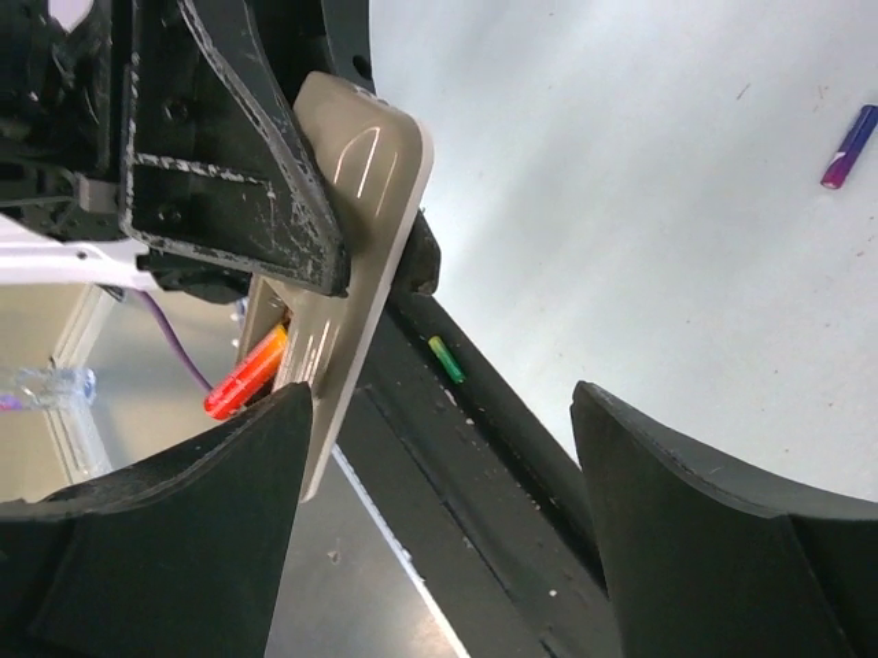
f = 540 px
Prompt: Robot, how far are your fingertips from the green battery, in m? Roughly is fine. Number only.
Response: 0.28

